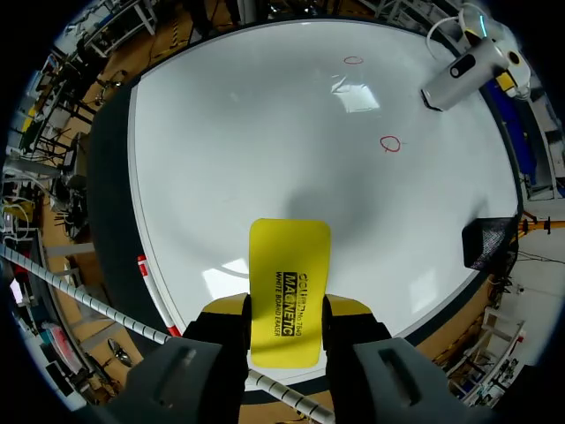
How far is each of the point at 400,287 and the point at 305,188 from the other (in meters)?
0.178

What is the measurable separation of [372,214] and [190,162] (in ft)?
0.738

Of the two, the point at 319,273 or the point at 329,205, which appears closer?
the point at 319,273

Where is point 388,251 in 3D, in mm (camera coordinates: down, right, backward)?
(43, 124, -200)

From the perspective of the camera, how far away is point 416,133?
0.206 metres

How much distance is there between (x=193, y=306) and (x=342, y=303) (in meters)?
0.188

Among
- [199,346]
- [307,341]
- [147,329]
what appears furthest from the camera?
[147,329]

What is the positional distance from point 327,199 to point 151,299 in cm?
27.1

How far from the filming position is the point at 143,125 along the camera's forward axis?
198mm

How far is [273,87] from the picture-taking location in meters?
0.203

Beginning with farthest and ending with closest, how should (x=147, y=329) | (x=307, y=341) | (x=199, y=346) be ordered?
(x=147, y=329) > (x=307, y=341) > (x=199, y=346)

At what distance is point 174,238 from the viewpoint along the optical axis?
0.194 meters

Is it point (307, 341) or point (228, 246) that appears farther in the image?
point (228, 246)

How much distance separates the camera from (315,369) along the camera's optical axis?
19.4 cm

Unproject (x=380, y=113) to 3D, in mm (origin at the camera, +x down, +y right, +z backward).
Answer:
(-142, 130, -205)

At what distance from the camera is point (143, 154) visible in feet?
0.644

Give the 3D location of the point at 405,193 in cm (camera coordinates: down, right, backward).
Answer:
(-3.0, 15.2, -20.2)

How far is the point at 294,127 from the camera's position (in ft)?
0.661

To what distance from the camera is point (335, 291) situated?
19.7 centimetres

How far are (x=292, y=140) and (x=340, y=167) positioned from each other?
62 mm

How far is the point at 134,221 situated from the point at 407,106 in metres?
0.435

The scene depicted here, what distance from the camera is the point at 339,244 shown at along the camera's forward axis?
19.9 cm

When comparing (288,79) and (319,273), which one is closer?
(319,273)
